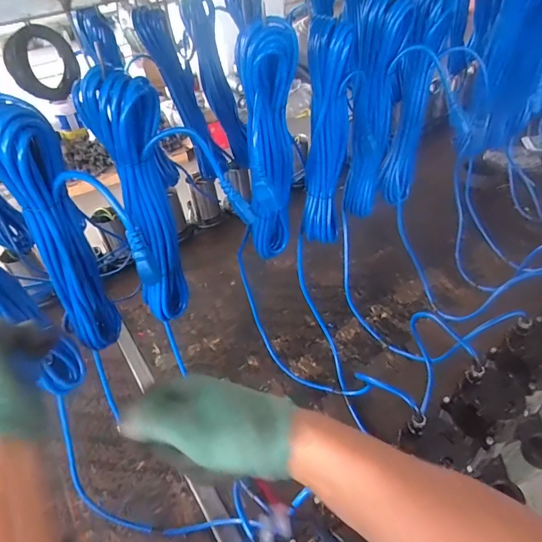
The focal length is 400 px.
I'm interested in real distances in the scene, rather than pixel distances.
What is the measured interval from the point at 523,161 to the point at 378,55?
1.211m

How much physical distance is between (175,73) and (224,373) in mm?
644

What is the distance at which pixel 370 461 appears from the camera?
0.291m

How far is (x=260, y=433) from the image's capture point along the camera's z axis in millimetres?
275

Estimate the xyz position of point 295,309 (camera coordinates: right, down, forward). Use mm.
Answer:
(64, 100, 1038)

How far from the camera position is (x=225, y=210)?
4.571ft

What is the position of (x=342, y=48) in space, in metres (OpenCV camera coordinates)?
(0.090, -0.281, 0.503)

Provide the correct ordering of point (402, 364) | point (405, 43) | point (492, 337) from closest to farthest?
point (405, 43) → point (492, 337) → point (402, 364)

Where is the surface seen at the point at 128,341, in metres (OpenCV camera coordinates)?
(-0.361, 0.179, 1.006)

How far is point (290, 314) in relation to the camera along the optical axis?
103.1 cm

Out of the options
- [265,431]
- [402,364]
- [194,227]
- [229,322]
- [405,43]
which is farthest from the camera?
[194,227]

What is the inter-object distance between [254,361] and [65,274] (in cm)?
55.7

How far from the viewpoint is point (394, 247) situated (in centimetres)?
113.7

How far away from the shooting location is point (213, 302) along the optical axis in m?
1.105

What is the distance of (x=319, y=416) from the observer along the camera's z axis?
1.002ft

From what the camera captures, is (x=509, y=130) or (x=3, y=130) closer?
(x=3, y=130)

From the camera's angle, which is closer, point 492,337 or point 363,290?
point 492,337

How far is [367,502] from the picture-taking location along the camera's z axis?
0.291m

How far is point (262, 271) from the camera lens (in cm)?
115.4

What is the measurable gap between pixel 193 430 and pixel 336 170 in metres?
0.503

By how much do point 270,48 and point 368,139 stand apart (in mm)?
258

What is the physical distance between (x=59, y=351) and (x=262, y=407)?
0.351 metres

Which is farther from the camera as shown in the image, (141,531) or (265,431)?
(141,531)
